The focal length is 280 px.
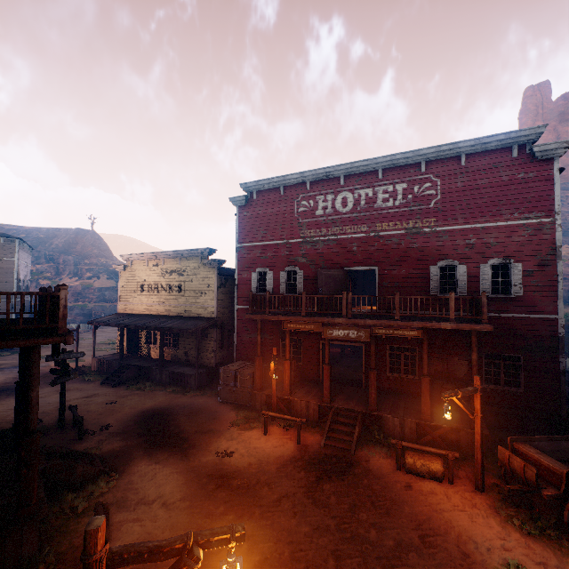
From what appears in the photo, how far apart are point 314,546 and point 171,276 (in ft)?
59.6

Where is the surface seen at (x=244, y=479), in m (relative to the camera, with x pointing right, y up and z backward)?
(-1.24, -6.14, -8.95)

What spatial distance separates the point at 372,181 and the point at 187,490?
1523cm

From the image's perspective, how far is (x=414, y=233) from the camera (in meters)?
14.0

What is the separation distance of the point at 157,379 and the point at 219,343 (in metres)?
4.43

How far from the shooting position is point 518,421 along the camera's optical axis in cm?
1209

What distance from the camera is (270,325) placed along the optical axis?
56.7 ft

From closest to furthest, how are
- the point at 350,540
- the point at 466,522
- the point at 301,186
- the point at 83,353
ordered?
the point at 350,540 < the point at 466,522 < the point at 83,353 < the point at 301,186

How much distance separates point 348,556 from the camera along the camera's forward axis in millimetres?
6328

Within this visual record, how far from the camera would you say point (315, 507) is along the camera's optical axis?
779 centimetres

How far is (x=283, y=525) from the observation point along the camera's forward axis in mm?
7164

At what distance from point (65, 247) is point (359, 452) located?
250 feet

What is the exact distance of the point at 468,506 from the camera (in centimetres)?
790

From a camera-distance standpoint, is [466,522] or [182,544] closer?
[182,544]

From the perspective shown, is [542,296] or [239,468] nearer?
[239,468]

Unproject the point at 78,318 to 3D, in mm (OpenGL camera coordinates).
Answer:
(-32306, -5373, -44656)

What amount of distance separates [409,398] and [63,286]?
45.6ft

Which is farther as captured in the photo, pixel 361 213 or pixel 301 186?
pixel 301 186

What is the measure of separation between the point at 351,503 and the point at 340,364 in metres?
11.9

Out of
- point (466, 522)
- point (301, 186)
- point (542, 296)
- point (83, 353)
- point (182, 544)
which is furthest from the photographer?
point (301, 186)

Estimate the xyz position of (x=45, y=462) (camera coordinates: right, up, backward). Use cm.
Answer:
(-697, -521, -831)

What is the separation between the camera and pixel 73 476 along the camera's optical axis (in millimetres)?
8445

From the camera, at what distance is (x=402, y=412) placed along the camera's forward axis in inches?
464
